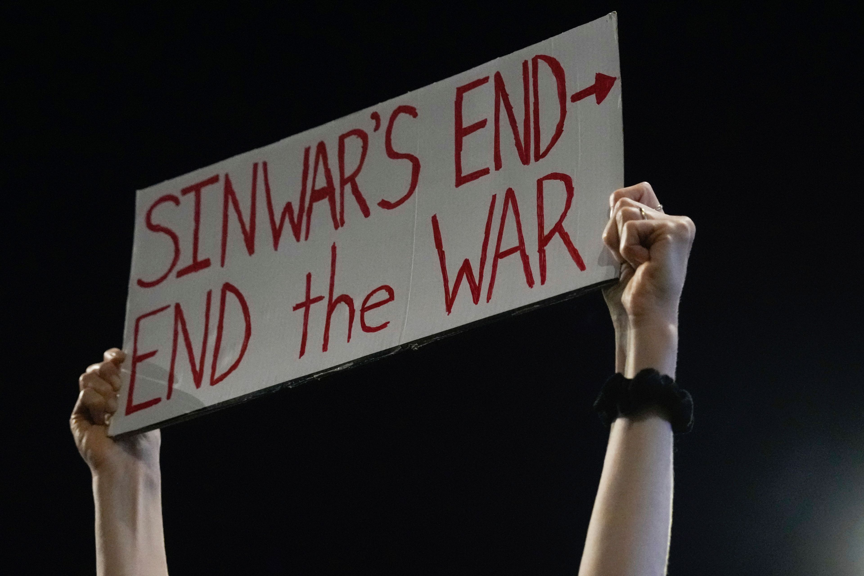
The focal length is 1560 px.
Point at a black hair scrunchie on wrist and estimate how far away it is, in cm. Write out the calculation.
Pixel: (644, 398)
Edge pixels: (599, 393), (692, 405)
Apparent size = sqrt((692 - 599)^2 + (405 - 393)^2) = 94 px
Real size ≈ 9.0 cm
Distance from the camera = focal length * real size / apparent size = 1560 * 9.0 / 94 = 149.4 cm
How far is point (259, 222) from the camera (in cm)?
190.8
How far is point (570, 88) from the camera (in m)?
1.725
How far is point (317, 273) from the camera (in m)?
1.797
